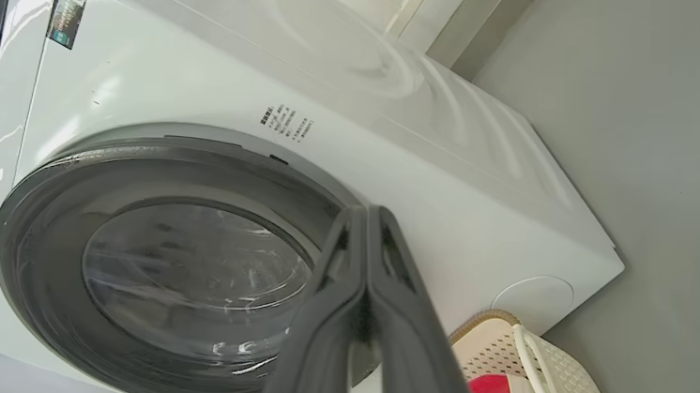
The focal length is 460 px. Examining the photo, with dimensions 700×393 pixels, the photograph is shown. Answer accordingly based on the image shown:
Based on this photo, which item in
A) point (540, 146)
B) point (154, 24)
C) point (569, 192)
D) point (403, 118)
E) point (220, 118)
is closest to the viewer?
point (154, 24)

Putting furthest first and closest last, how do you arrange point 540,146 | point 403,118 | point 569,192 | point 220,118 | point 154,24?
1. point 540,146
2. point 569,192
3. point 403,118
4. point 220,118
5. point 154,24

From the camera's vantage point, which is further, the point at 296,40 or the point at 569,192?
the point at 569,192

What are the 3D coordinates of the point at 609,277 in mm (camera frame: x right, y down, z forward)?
(306, 95, 557)

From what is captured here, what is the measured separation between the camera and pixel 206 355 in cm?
67.1

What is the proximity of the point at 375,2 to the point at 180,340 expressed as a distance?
92.4 centimetres

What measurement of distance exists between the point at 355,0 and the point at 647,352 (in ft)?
3.250

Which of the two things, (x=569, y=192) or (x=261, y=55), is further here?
(x=569, y=192)

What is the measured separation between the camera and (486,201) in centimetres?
48.8

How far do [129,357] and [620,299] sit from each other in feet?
2.071

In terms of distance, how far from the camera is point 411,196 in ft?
1.596

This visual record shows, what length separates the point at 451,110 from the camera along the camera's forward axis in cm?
60.7

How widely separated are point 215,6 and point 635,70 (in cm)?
62.9

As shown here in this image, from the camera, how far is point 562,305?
0.583 metres

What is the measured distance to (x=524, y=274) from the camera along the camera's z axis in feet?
1.815

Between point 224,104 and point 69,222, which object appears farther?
point 69,222

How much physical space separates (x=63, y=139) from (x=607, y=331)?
0.641 metres

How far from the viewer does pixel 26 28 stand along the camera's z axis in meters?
0.388

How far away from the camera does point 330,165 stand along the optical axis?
0.466 meters

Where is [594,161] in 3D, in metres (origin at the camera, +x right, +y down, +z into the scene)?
(0.370, -0.053, 0.696)

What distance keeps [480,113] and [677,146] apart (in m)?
0.248

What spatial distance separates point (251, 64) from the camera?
1.335 feet

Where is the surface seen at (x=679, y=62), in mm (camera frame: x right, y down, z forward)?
(457, -185, 613)
